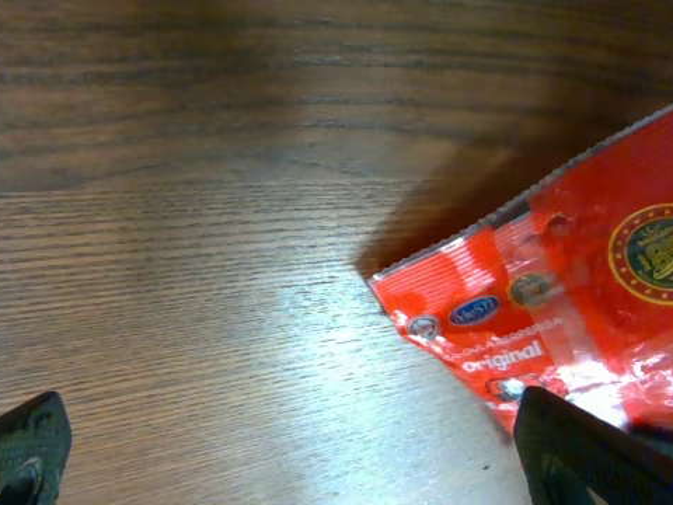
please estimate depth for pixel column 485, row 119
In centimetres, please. Around 13.6 cm.
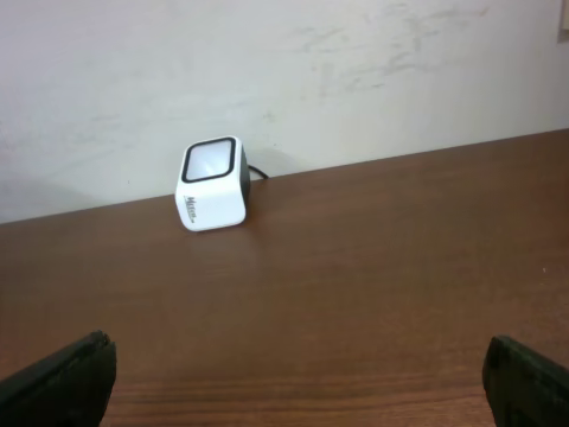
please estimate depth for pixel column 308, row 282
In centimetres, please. Around 38.6 cm.
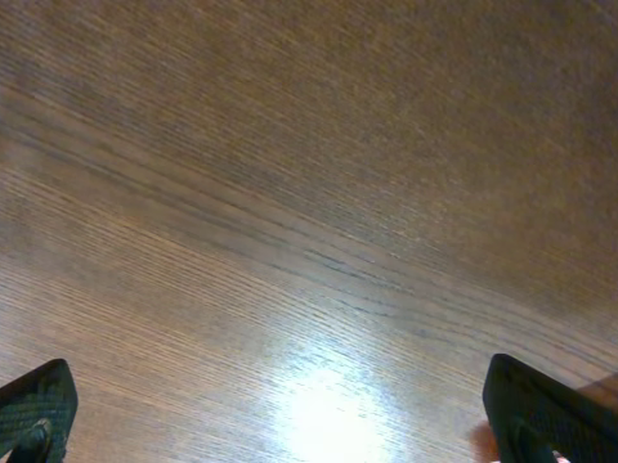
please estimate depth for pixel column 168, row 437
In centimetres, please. Around 23.4 cm.
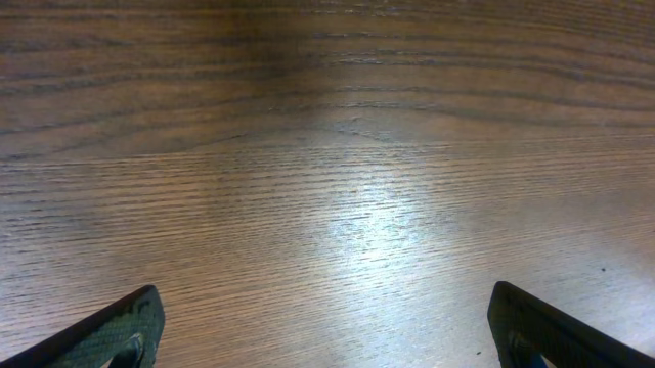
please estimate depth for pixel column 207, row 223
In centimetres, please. Around 11.6 cm.
